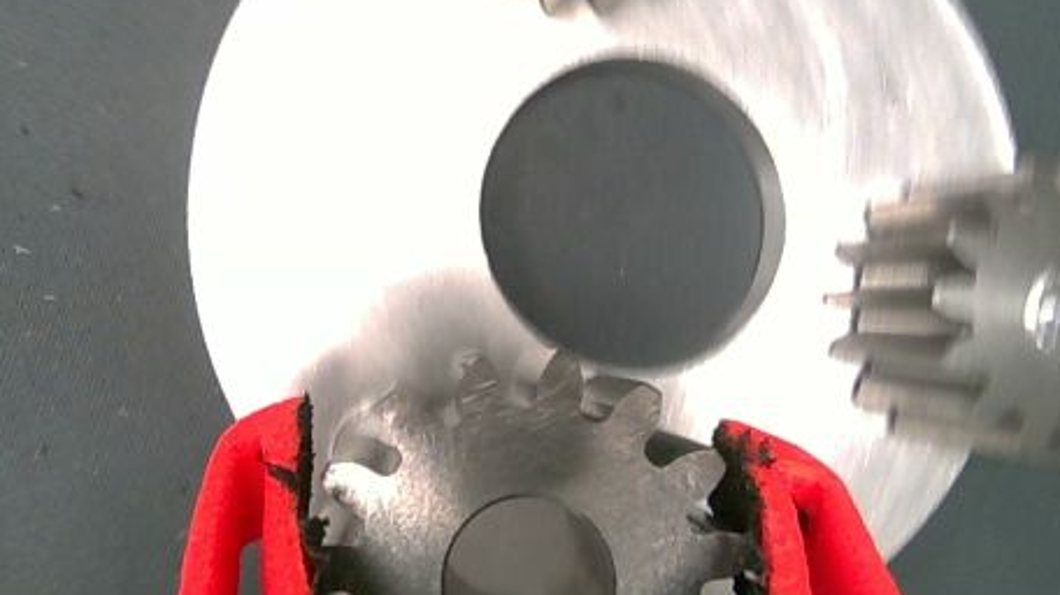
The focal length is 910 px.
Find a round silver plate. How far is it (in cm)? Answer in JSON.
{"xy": [338, 191], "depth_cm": 14.0}
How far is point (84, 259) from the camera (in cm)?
13.9
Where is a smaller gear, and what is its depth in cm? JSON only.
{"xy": [528, 584], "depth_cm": 8.0}
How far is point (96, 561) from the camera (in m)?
0.137
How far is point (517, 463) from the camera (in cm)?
8.2
